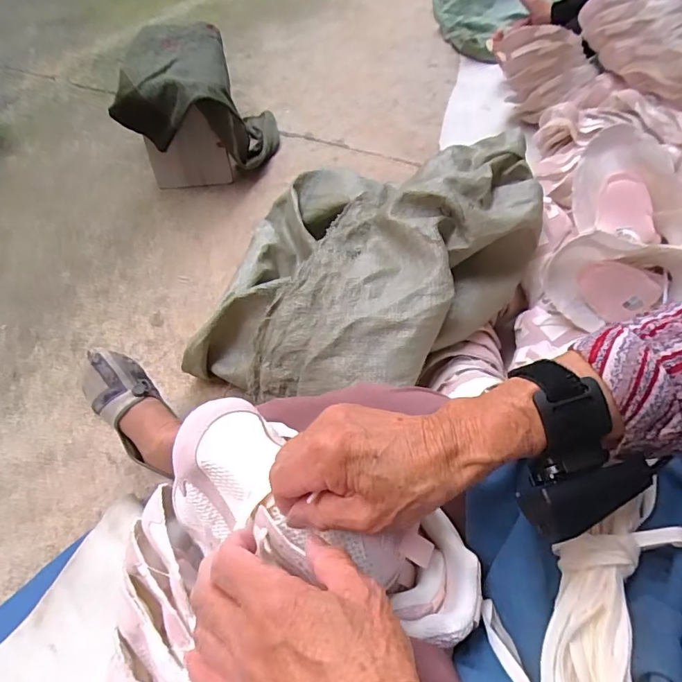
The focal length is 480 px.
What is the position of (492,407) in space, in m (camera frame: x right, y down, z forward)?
(0.083, 0.037, 0.264)

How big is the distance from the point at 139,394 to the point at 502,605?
526mm

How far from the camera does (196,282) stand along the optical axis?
100.7cm

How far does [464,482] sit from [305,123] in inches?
55.04

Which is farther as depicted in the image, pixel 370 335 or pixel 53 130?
pixel 53 130

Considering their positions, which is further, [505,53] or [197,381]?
[505,53]

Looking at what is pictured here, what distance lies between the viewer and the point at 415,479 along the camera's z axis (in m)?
0.252

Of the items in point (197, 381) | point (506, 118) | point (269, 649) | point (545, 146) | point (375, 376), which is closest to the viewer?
point (269, 649)

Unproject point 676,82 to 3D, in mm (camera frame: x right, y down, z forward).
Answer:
(747, -577, 1071)

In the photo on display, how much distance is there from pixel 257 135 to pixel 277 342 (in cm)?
94.1

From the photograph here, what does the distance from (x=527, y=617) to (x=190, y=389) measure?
0.644 m

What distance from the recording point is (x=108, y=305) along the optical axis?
96.4 cm

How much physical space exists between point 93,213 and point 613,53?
1.292 metres

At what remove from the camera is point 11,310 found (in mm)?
970

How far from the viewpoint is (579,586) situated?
29.2cm

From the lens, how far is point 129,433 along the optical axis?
0.642 meters

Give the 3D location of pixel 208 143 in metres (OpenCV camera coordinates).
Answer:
(-0.311, -0.463, 1.128)

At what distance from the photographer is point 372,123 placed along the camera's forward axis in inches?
56.15

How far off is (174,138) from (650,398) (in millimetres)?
1121

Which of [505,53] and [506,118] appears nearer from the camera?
[505,53]

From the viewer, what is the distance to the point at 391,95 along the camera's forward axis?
5.111ft

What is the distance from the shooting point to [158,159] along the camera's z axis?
1146 millimetres

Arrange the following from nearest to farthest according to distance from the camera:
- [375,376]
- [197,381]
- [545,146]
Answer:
[375,376], [197,381], [545,146]
